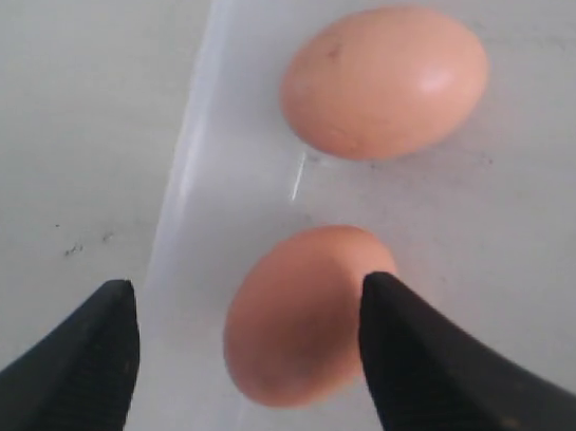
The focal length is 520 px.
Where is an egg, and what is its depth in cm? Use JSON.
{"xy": [291, 328], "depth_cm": 13.9}
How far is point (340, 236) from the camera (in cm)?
14.6
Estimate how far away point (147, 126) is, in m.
0.241
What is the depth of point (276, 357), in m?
0.139
